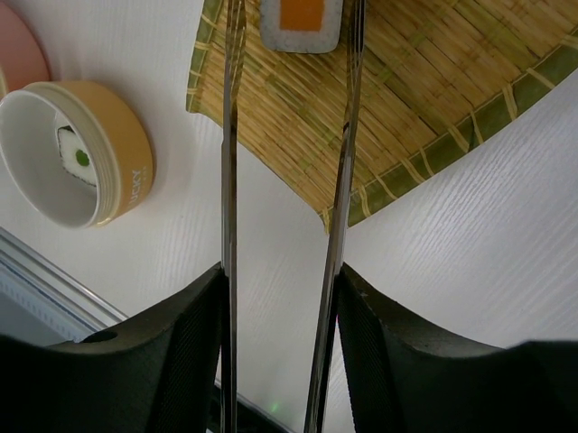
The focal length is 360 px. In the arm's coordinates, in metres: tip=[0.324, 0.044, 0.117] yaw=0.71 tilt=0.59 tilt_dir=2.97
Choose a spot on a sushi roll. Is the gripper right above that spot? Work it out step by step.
Sushi roll: at (295, 26)
Where the gripper would land: (331, 204)
Offset right in the picture ≈ -0.021 m
Offset up in the picture ≈ 0.095 m
Picture right, in the arm's axes = (cos(yaw), sin(yaw)) = (cos(0.71), sin(0.71)) = (0.758, 0.652)
Picture up, in the arm's axes = (-sin(yaw), cos(yaw)) = (-0.652, 0.758)
Move = offset right × picture right + offset up × picture up = -0.021 × (0.758, 0.652) + 0.095 × (-0.652, 0.758) = (-0.078, 0.058) m
Goal = tip + move = (0.324, 0.044) + (-0.078, 0.058) = (0.246, 0.102) m
Length of the move = √((-0.078)² + 0.058²) = 0.097 m
Lined up (within 0.02 m)? 0.097 ≥ 0.02, so no
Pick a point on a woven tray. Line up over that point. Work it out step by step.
Woven tray: at (454, 68)
Where the gripper would land: (331, 204)
Offset right in the picture ≈ 0.054 m
Offset up in the picture ≈ 0.077 m
Picture right, in the arm's axes = (cos(yaw), sin(yaw)) = (cos(0.71), sin(0.71)) = (0.758, 0.652)
Picture up, in the arm's axes = (-sin(yaw), cos(yaw)) = (-0.652, 0.758)
Move = offset right × picture right + offset up × picture up = 0.054 × (0.758, 0.652) + 0.077 × (-0.652, 0.758) = (-0.009, 0.094) m
Goal = tip + move = (0.324, 0.044) + (-0.009, 0.094) = (0.315, 0.138) m
Length of the move = √((-0.009)² + 0.094²) = 0.094 m
Lined up before the move (within 0.02 m)? 0.094 ≥ 0.02, so no
